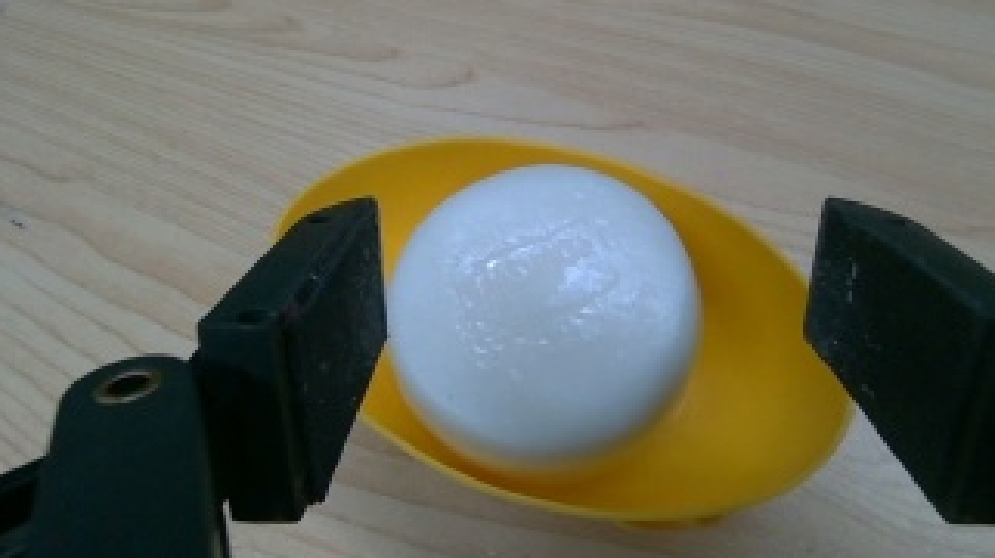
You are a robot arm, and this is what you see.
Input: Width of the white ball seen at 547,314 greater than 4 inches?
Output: Nope
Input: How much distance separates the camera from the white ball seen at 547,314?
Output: About 5.2 inches
